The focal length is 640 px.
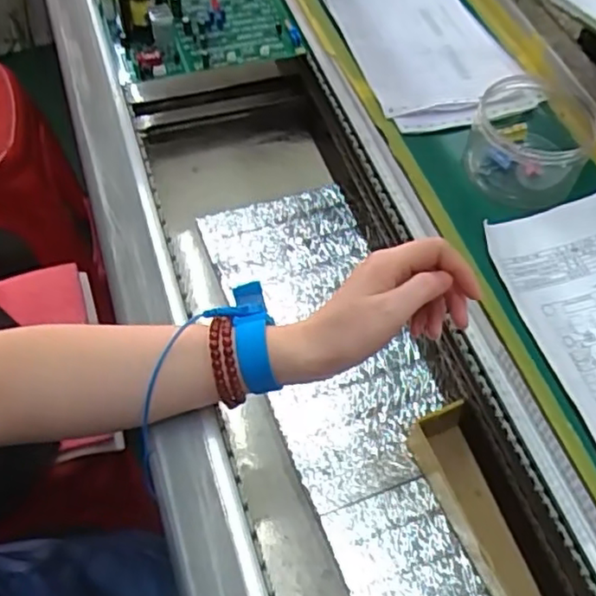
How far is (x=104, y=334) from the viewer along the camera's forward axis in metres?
0.403

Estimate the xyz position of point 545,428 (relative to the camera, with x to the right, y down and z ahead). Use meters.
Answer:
(0.162, 0.086, 0.404)

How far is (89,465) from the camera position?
72.8cm

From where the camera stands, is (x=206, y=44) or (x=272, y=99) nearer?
(x=206, y=44)

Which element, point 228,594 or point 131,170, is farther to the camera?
point 131,170

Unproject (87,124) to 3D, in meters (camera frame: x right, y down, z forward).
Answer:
(-0.181, -0.148, 0.577)

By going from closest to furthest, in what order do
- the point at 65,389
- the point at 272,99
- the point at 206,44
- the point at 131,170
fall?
the point at 65,389 → the point at 131,170 → the point at 206,44 → the point at 272,99

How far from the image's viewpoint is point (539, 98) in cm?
59.2

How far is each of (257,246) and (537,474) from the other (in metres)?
0.352

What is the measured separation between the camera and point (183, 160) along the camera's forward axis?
2.317 feet

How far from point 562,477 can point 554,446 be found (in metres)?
0.020

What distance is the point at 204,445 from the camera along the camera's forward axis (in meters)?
0.402

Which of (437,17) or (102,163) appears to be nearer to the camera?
(102,163)

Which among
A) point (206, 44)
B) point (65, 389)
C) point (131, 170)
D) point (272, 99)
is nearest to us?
point (65, 389)

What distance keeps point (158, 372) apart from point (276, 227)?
0.296 metres

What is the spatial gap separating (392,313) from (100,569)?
1.018 feet

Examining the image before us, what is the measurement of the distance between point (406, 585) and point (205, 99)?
56.1cm

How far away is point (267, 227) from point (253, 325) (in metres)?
0.269

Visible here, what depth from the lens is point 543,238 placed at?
0.497m

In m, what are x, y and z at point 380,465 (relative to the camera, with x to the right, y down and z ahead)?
(0.067, 0.137, 0.504)

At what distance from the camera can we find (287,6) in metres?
0.716

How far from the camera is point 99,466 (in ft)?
2.400

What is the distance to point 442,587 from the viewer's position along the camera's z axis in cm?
44.9
